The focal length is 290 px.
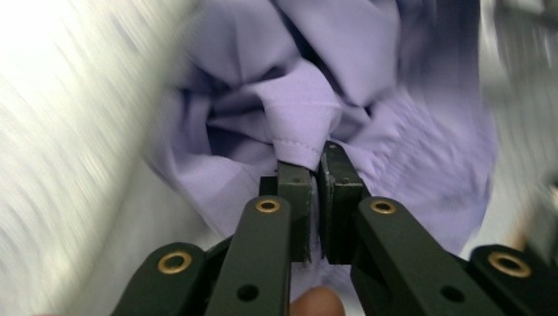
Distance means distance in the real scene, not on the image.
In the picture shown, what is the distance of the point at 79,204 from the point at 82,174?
0.01 metres

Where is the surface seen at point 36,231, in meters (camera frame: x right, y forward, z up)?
(-0.096, 0.112, -0.029)

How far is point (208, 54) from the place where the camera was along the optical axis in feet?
0.35

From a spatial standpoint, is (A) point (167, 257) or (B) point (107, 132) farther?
(B) point (107, 132)

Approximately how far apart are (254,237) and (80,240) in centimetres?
9.3

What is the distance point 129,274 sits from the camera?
11.2 cm

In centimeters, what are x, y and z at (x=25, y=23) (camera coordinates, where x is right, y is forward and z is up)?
(-13.4, 15.0, 7.2)

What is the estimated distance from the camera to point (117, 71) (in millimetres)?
146

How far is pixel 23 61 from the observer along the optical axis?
0.14 m

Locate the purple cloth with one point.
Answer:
[296,119]

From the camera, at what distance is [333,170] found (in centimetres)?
8.6

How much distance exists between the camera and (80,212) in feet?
0.39

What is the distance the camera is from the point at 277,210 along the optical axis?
0.07 meters

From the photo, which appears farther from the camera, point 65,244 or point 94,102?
point 94,102

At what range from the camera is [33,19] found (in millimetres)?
152

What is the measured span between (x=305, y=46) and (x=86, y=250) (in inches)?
4.88

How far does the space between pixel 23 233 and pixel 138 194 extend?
0.141ft

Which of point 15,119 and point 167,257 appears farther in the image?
point 15,119
